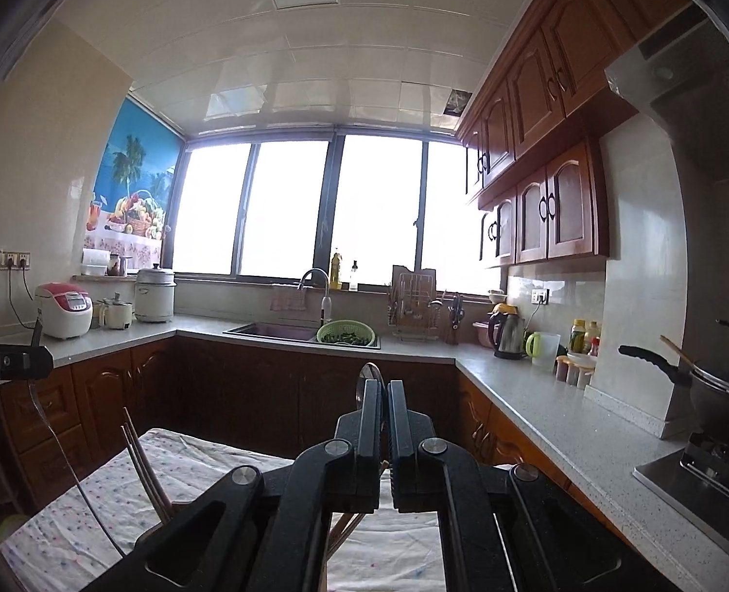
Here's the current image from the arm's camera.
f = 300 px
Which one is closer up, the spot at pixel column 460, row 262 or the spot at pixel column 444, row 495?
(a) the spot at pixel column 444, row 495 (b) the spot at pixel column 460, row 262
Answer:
(a) the spot at pixel column 444, row 495
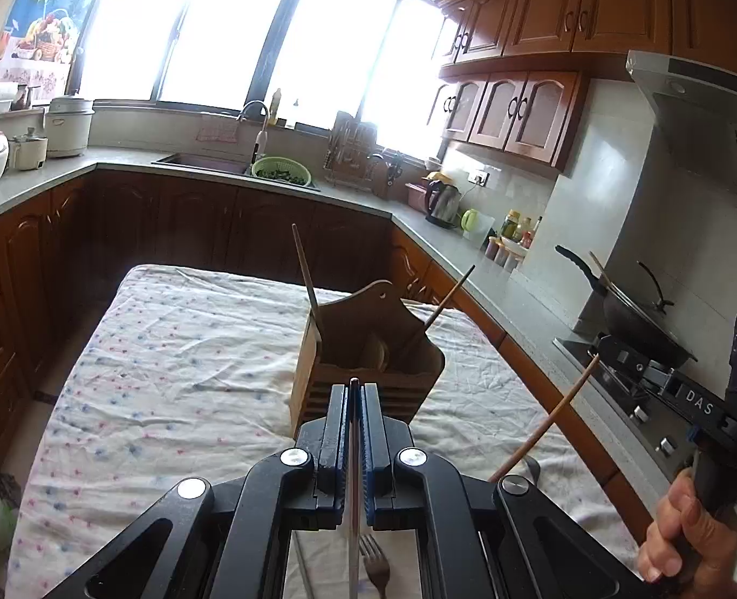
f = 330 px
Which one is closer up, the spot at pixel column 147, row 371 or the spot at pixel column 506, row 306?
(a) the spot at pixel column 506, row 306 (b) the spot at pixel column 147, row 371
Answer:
(b) the spot at pixel column 147, row 371
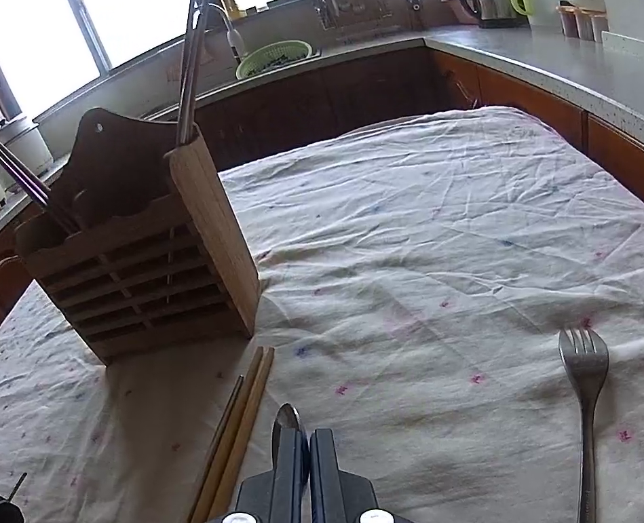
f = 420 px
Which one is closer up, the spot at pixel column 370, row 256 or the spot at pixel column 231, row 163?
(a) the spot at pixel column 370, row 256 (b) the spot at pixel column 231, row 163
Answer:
(a) the spot at pixel column 370, row 256
